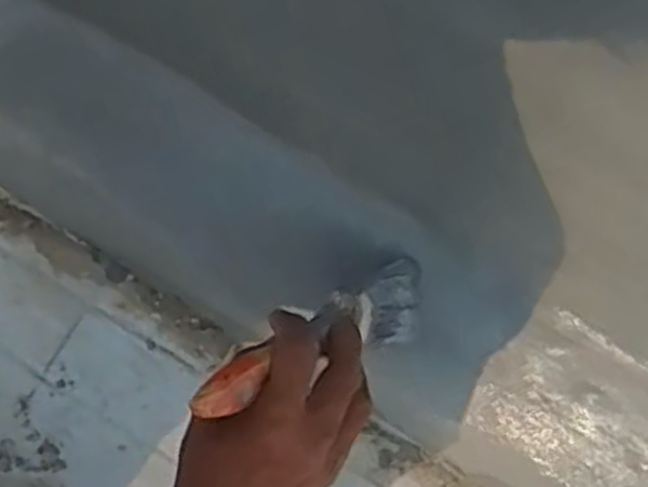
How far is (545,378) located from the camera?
530mm

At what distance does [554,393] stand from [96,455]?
341 millimetres

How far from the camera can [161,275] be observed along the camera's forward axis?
2.153ft

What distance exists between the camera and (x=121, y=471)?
0.62 m

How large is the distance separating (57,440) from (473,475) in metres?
0.31

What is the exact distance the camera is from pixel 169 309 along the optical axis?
2.136 ft

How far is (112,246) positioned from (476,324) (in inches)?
11.96

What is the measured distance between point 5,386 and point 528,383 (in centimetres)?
39.2

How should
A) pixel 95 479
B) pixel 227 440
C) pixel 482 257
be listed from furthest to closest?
pixel 95 479 → pixel 482 257 → pixel 227 440

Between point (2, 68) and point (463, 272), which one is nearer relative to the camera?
point (463, 272)

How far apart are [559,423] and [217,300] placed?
0.885ft

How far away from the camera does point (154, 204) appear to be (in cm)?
65.0

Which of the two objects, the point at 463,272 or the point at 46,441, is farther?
the point at 46,441

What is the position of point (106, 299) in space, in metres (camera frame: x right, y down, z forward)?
(-0.170, 0.044, 0.659)

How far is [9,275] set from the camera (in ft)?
2.22

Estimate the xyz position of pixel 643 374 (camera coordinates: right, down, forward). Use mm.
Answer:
(197, 80, 500)

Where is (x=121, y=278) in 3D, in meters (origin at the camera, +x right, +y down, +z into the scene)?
(-0.159, 0.027, 0.662)

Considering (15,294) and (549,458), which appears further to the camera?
(15,294)

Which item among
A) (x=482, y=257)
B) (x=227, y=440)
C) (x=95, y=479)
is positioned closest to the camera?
(x=227, y=440)

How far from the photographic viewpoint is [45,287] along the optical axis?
2.194ft

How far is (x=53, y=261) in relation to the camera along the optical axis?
2.218ft

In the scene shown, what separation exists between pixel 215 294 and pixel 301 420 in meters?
0.25

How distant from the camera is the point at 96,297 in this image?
0.66 metres
